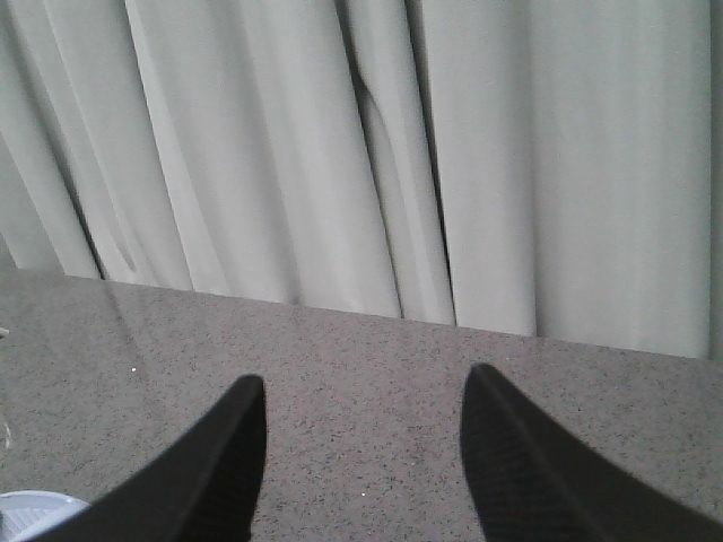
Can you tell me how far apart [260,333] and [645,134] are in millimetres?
510

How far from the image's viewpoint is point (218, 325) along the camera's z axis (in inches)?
30.85

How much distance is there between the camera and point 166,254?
890 mm

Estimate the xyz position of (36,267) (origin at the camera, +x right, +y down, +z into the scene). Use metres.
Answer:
(-0.652, 0.015, 1.105)

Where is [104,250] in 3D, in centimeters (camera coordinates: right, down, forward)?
(-46.3, -1.6, 98.8)

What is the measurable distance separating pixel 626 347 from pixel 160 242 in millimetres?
679

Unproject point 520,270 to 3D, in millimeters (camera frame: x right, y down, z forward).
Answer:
(173, 13, 620)

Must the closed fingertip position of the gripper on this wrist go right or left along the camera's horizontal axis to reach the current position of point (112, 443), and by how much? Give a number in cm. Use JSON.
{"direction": "left", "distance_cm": 26.4}

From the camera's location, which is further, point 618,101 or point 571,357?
point 571,357

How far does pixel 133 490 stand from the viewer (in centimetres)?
7.4

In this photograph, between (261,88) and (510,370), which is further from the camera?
(261,88)

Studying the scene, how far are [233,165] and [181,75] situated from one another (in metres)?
0.13

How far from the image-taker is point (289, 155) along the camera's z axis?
72.8 centimetres

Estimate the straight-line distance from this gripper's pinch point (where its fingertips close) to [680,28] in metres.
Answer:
0.48

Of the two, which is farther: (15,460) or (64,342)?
(64,342)

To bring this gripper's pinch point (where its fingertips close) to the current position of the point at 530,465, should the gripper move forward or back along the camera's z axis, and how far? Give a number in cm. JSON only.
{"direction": "back", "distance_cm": 4.0}

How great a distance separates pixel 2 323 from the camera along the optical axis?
89.9cm

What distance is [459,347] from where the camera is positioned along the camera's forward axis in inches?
25.41

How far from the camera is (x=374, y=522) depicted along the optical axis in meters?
0.44

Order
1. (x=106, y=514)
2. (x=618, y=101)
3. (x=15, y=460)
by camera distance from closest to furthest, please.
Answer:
(x=106, y=514)
(x=618, y=101)
(x=15, y=460)

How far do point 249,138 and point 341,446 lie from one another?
0.42 metres

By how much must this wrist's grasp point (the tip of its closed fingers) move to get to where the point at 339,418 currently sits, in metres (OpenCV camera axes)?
(-0.027, 0.130, 0.446)

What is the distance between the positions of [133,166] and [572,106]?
2.022 feet

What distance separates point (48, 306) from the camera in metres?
0.94

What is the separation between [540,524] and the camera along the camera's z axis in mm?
72

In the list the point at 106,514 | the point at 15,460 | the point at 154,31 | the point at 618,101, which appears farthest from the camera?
the point at 154,31

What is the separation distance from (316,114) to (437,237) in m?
0.20
